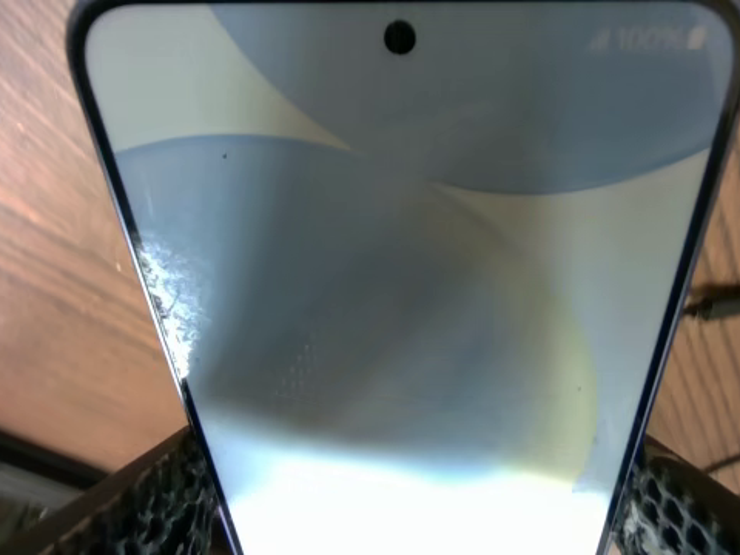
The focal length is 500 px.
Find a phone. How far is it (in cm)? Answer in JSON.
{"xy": [412, 174], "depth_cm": 6.0}
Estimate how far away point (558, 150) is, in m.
0.058
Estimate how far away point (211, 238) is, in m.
0.066
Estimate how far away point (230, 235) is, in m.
0.065
